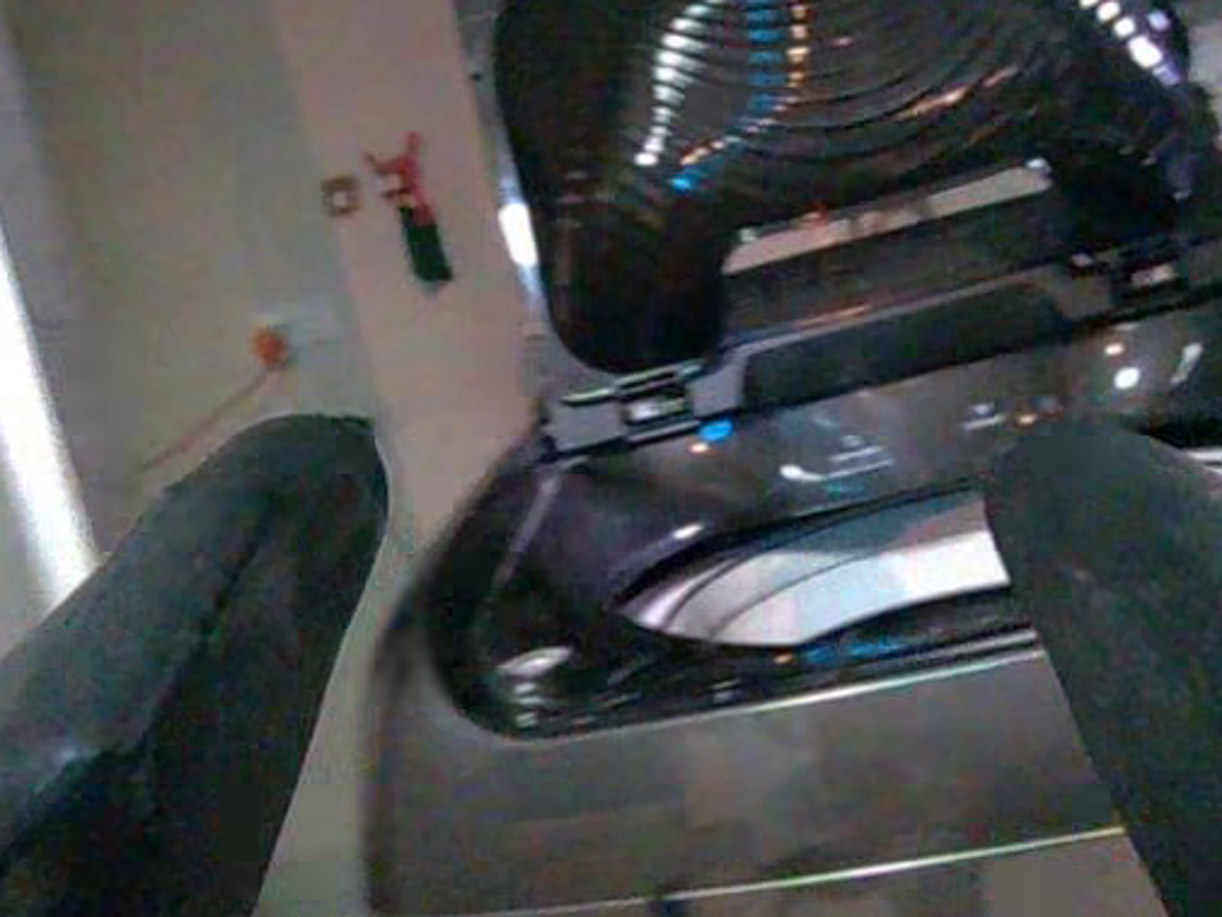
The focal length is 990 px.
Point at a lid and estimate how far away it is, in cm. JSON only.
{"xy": [826, 13], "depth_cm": 66.1}
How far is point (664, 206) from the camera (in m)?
0.672
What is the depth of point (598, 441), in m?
0.713
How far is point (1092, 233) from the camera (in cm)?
67.3
